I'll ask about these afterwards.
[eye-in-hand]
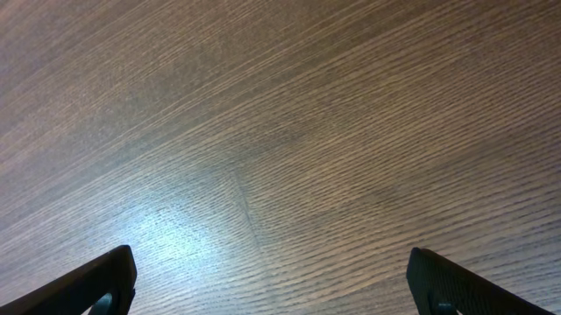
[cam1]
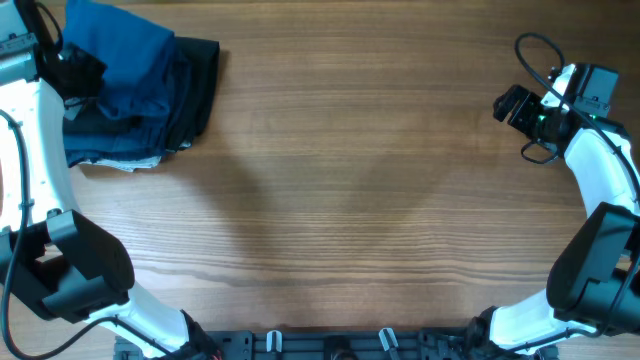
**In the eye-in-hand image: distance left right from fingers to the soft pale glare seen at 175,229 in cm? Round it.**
left 8

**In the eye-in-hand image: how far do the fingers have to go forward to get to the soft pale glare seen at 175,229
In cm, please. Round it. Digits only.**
10

